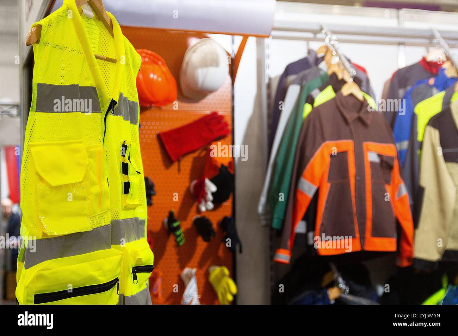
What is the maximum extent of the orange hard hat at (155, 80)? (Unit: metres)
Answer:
About 0.27 meters, I think.
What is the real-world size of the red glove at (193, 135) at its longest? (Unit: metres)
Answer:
I'd put the red glove at (193, 135) at 0.33 meters.
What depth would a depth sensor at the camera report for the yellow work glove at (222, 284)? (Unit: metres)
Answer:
I'd say 2.52 meters.
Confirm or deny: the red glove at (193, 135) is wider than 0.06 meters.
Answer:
Yes.
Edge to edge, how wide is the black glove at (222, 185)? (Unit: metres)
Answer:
0.12 meters, roughly.
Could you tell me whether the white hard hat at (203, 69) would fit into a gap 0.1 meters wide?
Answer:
No.
